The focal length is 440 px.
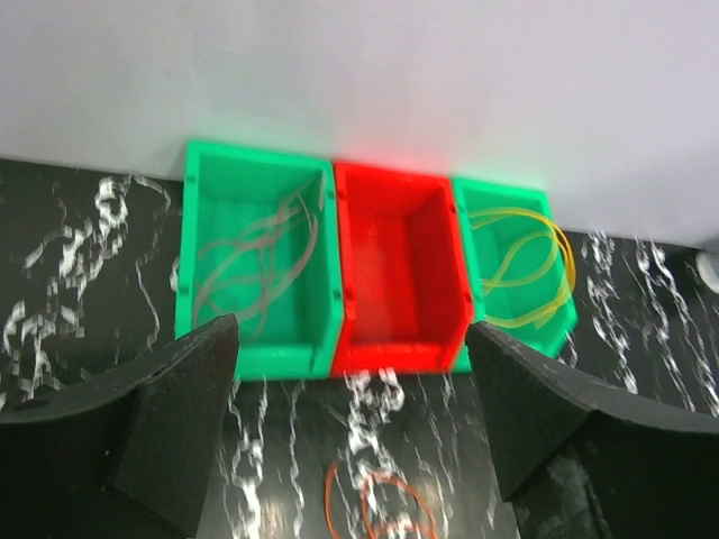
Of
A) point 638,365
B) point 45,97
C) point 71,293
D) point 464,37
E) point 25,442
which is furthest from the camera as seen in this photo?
point 638,365

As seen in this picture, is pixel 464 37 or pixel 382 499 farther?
pixel 382 499

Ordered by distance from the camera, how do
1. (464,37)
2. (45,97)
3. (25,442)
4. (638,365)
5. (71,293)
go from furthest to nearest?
(638,365), (71,293), (45,97), (464,37), (25,442)

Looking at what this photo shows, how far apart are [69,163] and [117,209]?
0.182 feet

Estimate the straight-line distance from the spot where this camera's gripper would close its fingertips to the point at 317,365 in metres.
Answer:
0.219

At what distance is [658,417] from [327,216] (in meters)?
0.313

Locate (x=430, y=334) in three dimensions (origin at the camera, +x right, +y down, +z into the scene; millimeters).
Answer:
(68, 59, 428)

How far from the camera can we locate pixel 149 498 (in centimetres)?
8.4

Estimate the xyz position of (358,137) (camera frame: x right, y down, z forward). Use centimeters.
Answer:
(-0.2, -11.3, 36.3)

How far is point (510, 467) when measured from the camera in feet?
0.356

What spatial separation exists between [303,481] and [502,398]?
298 millimetres

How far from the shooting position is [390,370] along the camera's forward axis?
39.2 centimetres

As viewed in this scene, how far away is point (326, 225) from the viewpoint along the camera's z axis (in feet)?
1.186

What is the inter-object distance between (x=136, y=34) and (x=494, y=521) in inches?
18.99

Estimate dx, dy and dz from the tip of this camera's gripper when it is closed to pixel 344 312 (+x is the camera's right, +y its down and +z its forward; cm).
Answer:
(-1.1, 1.1, 19.4)

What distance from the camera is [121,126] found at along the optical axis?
332 mm

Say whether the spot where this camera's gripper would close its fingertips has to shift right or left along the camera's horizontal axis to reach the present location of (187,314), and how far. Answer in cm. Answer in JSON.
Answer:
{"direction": "left", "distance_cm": 11.9}

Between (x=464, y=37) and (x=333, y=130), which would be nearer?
(x=464, y=37)

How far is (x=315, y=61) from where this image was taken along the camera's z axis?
0.930 ft

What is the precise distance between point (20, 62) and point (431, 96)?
0.887 feet

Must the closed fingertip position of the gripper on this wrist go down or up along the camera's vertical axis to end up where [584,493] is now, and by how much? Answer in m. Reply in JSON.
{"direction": "down", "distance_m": 0.018}

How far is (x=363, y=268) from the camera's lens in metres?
0.444

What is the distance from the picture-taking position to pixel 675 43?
0.293 metres

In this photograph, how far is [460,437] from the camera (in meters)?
0.427

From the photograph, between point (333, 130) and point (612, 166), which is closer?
point (333, 130)

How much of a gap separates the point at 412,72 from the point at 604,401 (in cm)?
27.3

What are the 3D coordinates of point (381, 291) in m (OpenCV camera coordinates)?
(0.020, 0.018, 0.443)
